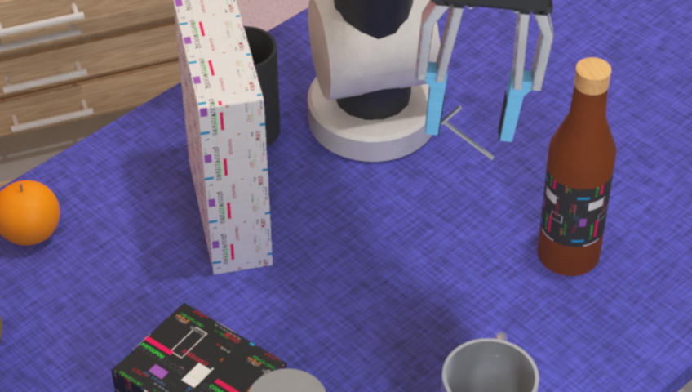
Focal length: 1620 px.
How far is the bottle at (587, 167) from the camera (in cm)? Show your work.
Actual span ≈ 5.9 cm
Edges: (546, 161), (613, 171)
Span in pixels = √((613 − 546)² + (171 − 161)²) = 68 px
Depth = focal length × actual span ÷ span in pixels = 1620 × 5.9 ÷ 68 = 140.6 cm
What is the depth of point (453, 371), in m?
1.331
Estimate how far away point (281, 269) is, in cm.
153.1
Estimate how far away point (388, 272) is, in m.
1.528
